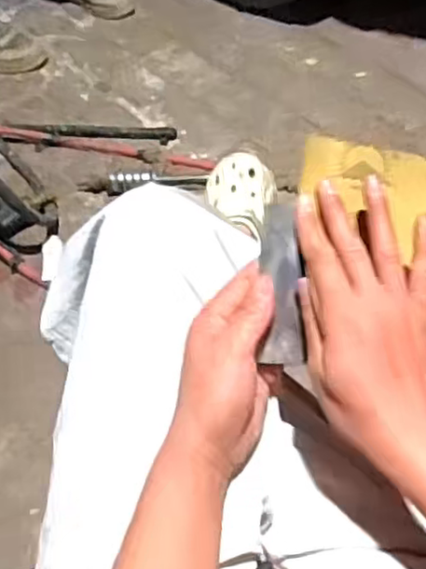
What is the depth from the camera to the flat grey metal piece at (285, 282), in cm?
42.7
